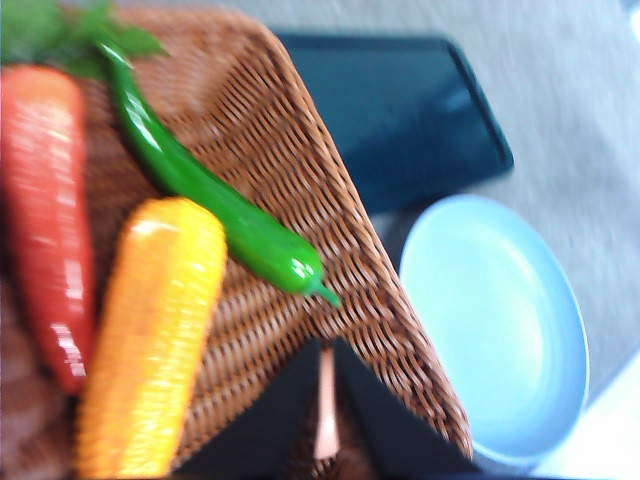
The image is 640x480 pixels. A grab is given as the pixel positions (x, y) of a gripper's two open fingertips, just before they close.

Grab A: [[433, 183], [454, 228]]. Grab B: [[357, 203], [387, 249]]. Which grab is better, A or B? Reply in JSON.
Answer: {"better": "A", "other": "misses"}

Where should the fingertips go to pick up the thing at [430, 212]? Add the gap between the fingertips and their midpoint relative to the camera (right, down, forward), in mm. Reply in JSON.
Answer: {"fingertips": [[422, 196], [442, 228]], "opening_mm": 31, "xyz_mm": [82, -22, 375]}

